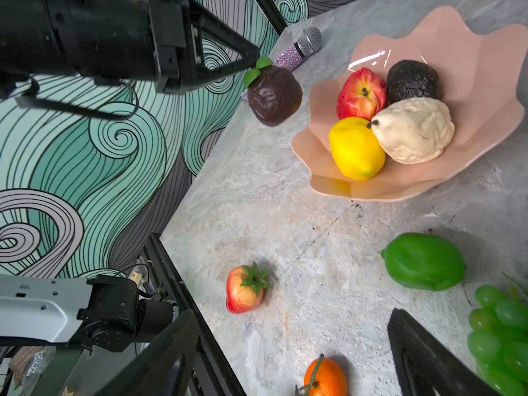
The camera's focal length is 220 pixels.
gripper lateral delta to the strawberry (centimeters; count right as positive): -6
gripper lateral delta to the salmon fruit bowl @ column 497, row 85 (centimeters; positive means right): 20
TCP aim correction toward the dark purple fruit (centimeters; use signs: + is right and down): [-1, -7]
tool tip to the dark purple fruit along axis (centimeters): 19
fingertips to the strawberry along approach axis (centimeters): 15
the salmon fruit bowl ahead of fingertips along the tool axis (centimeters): 17
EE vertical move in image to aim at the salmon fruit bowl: up
